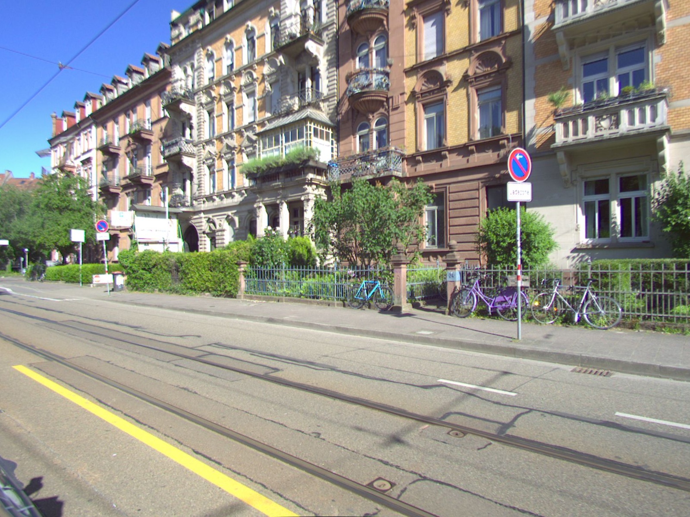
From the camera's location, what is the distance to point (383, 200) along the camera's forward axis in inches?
511

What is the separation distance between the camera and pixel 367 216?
13.7 meters

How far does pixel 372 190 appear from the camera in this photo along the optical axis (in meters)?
13.6

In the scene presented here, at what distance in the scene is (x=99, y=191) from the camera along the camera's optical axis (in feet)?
127

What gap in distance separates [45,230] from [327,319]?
32678 millimetres

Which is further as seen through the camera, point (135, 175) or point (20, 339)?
point (135, 175)

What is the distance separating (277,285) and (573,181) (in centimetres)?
1171

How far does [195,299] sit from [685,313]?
52.2 feet

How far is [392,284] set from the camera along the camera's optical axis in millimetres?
13863

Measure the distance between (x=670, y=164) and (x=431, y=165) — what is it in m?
7.99

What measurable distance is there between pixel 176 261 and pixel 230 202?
818cm

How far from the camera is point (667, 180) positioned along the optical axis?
40.8 feet

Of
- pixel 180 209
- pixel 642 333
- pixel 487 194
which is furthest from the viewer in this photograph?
pixel 180 209

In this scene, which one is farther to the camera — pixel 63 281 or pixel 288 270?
pixel 63 281

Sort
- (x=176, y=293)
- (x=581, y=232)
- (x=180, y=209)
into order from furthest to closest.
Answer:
(x=180, y=209) → (x=176, y=293) → (x=581, y=232)

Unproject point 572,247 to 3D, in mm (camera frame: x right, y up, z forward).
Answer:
(7625, 344, 14723)

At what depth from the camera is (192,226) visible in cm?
3003

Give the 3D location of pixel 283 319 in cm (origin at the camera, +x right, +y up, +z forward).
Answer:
(-161, -157, 1129)

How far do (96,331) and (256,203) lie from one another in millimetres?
13428

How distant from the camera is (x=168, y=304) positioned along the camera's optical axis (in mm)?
16061

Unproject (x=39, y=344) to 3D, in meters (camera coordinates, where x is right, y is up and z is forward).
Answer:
(-5.88, -1.61, 8.11)

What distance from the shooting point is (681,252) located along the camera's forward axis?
12.1 metres
